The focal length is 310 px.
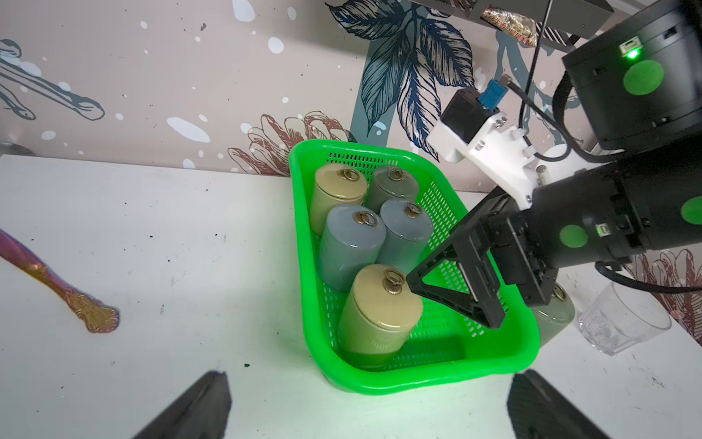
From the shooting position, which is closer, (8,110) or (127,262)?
(127,262)

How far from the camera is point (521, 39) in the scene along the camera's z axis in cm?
36.5

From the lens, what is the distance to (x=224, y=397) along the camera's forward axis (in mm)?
97

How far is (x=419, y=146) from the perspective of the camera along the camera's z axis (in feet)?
2.19

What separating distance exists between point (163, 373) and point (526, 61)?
0.75 m

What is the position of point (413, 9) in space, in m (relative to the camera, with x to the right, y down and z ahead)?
(0.106, -0.328, 0.493)

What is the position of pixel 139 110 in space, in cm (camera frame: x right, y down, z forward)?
(-33.0, -16.2, 50.0)

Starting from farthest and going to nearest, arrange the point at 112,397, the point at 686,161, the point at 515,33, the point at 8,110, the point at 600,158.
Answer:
the point at 8,110 > the point at 515,33 > the point at 112,397 > the point at 600,158 > the point at 686,161

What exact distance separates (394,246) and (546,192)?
0.779ft

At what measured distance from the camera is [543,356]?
43.1cm

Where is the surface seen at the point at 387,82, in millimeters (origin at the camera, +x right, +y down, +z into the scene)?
(69, -241, 562)

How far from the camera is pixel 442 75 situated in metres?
0.58

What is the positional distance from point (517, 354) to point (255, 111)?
1.674 ft

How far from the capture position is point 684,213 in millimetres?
147

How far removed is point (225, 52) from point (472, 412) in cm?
57.2

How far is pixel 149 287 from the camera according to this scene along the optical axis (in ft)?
1.23

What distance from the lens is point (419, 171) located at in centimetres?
54.9

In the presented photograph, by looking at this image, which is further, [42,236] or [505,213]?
[42,236]

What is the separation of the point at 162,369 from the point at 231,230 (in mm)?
189

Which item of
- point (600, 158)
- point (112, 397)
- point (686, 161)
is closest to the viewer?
point (686, 161)

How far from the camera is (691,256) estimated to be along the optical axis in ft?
1.95

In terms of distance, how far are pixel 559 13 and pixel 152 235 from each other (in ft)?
1.92

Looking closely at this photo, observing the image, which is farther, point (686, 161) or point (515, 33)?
point (515, 33)
